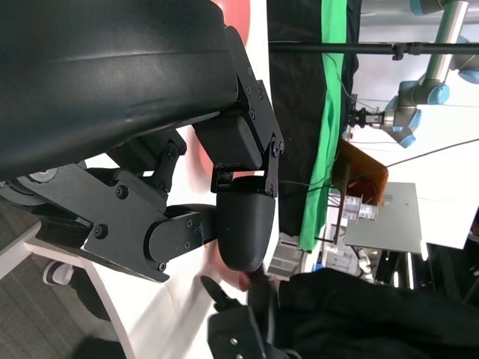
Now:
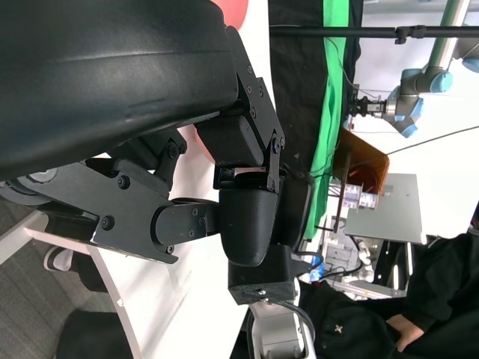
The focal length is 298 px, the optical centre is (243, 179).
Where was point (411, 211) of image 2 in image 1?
[410, 221]
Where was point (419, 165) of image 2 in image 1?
[419, 175]
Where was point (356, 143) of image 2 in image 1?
[355, 155]
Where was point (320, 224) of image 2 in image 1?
[320, 235]
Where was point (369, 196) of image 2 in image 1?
[368, 207]
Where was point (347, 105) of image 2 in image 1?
[346, 116]
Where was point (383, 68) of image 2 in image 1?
[381, 79]
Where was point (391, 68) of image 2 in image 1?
[388, 79]
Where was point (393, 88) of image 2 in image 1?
[391, 98]
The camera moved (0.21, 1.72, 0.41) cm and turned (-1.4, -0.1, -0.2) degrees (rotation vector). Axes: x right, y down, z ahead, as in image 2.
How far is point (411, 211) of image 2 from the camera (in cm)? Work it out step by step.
Match in image 1: (410, 221)
Lens distortion: small
Corrected for the turn = (410, 221) rotated by (1.4, 0.1, 0.2) degrees = (410, 214)
Shift in y = 214 − 211 = 3 px, too small to triangulate
Depth ≈ 149.1 cm
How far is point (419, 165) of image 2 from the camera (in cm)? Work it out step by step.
Match in image 1: (419, 175)
Lens distortion: small
Corrected for the turn = (419, 175) rotated by (1.4, 0.1, 0.2) degrees = (420, 168)
Shift in y = 168 − 165 = 3 px, too small to triangulate
Depth ≈ 205.3 cm
